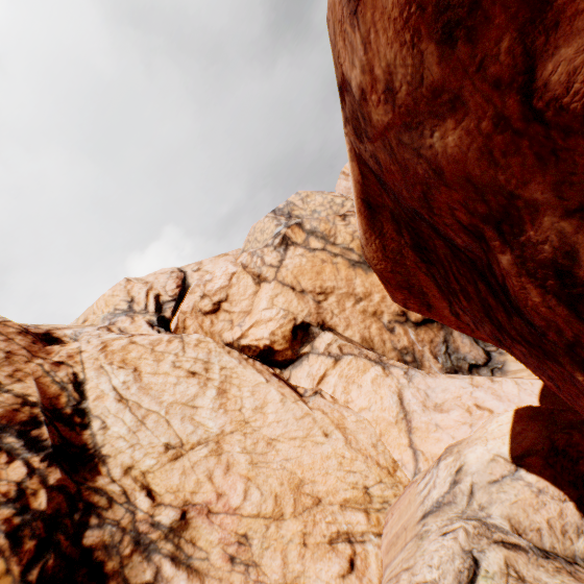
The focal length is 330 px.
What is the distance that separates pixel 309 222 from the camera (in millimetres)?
25880

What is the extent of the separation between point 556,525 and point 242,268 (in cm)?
2129

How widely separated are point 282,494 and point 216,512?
2489mm

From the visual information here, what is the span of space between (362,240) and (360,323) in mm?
17990

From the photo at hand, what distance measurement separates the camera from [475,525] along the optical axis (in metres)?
8.03

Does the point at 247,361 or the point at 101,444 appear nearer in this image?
the point at 101,444

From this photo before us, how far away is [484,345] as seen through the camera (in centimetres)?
2322

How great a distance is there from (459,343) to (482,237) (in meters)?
23.2

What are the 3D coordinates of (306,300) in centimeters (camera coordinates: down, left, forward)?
(62, -95, 2241)

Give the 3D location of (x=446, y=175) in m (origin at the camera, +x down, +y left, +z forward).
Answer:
(-0.74, -0.99, 2.13)

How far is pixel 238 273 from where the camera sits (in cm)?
2496

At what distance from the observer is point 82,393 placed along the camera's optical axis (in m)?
15.5

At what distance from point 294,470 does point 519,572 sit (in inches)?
330

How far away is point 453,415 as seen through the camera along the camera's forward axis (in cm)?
1438

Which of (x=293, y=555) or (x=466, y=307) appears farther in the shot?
(x=293, y=555)

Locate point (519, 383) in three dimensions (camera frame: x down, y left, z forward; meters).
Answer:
(3.86, -9.62, 13.92)

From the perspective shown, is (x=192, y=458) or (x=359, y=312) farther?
(x=359, y=312)

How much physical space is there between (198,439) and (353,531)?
24.5 ft

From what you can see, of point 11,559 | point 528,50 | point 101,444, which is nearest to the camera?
point 528,50

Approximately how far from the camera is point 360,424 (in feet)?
52.4

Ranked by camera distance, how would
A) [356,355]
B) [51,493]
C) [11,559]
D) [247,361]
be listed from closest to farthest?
[11,559]
[51,493]
[356,355]
[247,361]

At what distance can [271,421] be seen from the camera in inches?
631

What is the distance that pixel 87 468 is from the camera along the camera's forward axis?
1282 centimetres
